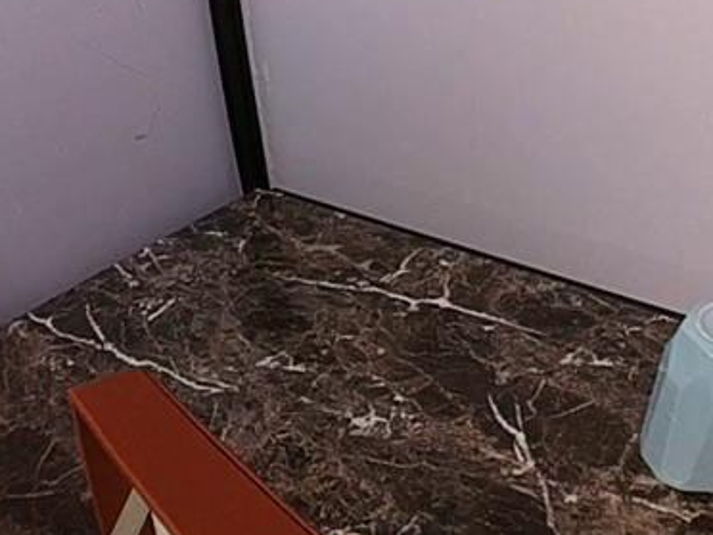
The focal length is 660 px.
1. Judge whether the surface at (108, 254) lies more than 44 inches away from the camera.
No.
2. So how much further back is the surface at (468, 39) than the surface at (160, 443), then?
The surface at (468, 39) is 16.6 inches farther back.
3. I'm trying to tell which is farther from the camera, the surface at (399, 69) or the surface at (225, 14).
The surface at (225, 14) sits farther back.
